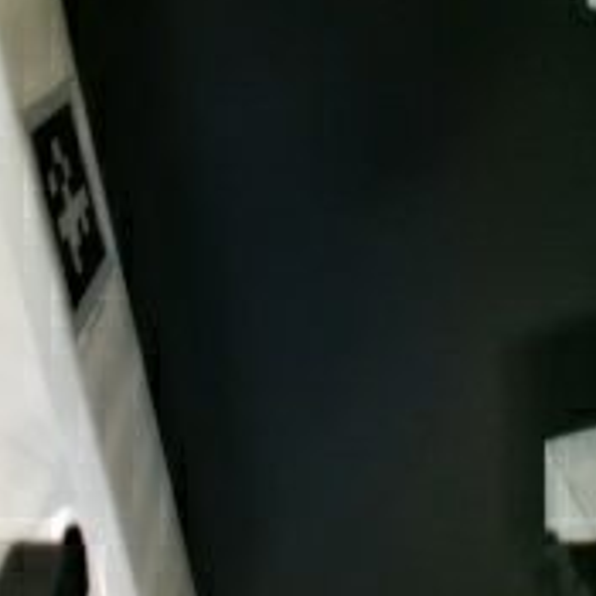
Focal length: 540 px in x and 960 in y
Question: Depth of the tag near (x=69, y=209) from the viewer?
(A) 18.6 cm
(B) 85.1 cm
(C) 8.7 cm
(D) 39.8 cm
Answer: (C)

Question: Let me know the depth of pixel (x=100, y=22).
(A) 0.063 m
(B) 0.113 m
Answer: (B)

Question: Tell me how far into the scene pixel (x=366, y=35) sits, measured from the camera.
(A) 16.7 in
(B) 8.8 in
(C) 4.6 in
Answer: (C)

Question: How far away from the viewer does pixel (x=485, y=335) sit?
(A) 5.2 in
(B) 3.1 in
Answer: (A)

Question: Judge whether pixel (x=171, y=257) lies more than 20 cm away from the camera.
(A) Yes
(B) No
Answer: (B)

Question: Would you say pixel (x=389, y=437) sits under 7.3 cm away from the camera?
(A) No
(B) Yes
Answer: (A)

